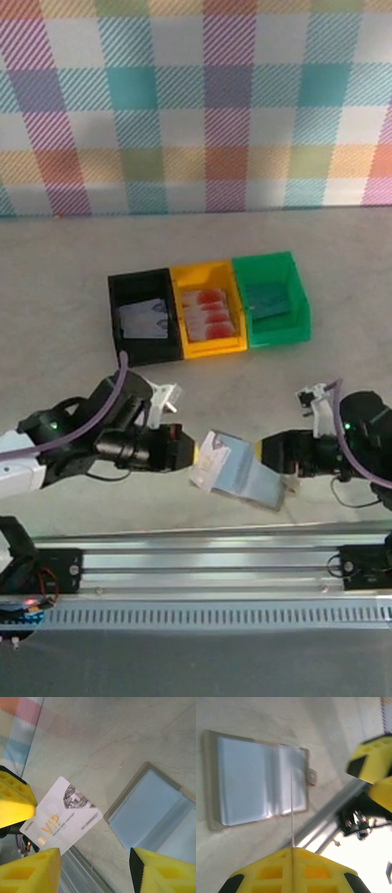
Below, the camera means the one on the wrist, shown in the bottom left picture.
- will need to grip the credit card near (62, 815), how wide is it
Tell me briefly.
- Maybe 53mm.
